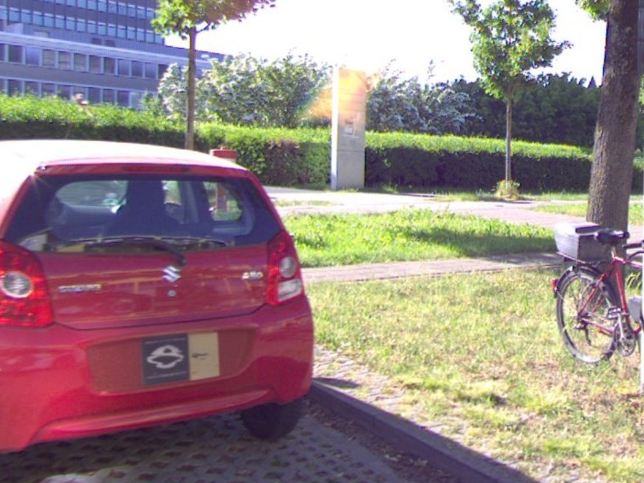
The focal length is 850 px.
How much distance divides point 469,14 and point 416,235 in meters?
12.1

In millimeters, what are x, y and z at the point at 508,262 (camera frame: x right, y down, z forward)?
(2198, 241, 9853)

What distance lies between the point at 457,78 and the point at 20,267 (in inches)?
2364

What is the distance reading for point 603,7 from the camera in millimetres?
20547

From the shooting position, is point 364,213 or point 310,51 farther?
point 310,51

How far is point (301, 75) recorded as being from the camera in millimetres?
44368

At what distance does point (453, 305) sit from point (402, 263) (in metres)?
2.15

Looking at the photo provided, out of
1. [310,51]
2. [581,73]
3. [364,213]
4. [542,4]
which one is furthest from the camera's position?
[581,73]

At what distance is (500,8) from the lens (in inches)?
860

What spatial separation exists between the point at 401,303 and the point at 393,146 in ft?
56.5

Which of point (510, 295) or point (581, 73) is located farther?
point (581, 73)

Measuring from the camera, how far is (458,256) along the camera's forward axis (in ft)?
34.9

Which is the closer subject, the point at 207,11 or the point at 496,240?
the point at 496,240

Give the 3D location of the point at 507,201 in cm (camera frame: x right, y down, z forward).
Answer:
(430, -88, 1923)

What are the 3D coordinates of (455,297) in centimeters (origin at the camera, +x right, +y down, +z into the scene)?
(131, 52, 824)

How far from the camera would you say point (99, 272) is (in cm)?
379

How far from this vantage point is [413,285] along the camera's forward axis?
337 inches

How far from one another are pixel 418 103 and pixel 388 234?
141 ft

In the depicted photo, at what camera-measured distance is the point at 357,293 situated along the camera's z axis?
7930 millimetres

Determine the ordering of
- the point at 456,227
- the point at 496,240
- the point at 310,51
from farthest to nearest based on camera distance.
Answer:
the point at 310,51 > the point at 456,227 > the point at 496,240

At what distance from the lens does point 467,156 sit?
26.9m

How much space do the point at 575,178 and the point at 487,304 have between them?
26.0 m

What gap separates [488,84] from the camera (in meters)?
22.1
